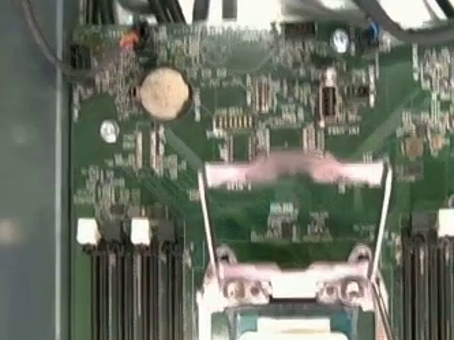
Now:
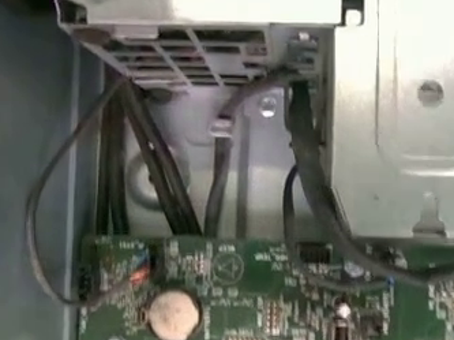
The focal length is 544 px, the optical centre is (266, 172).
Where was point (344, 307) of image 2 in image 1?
[330, 71]
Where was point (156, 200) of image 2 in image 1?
[144, 0]
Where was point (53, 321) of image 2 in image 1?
[46, 93]
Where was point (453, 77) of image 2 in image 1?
out of view
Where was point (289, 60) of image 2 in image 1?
out of view
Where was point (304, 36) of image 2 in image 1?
out of view
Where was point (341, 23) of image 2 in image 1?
out of view
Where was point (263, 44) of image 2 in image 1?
out of view
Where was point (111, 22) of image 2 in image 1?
out of view
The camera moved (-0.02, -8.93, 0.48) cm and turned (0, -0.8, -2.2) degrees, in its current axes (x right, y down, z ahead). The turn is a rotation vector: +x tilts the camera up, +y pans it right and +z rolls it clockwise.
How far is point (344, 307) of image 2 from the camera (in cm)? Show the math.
In image 1: (330, 71)
Lens distortion: small
With the camera's turn undone = (330, 71) rotated by (0, 0.8, 2.2) degrees = (342, 74)
Shift in y = 74 - 307 = -233 px
Pixels from centre = 74 - 172 = -98 px
Depth = (focal length * move down - pixels from centre * move ahead) / shift = (544 * (-8.93) - (-98) * 0.48) / (-233) = (-4857.92 - (-47.04)) / (-233) = -4810.88 / (-233) = 20.6 cm
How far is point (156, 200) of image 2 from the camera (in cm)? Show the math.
In image 1: (144, 0)
Lens distortion: small
With the camera's turn undone = (144, 0) rotated by (0, 0.8, 2.2) degrees = (159, -4)
Shift in y = -4 - 200 = -204 px
Pixels from centre = -4 - 172 = -176 px
Depth = (focal length * move down - pixels from centre * move ahead) / shift = (544 * (-8.93) - (-176) * 0.48) / (-204) = (-4857.92 - (-84.48)) / (-204) = -4773.44 / (-204) = 23.4 cm
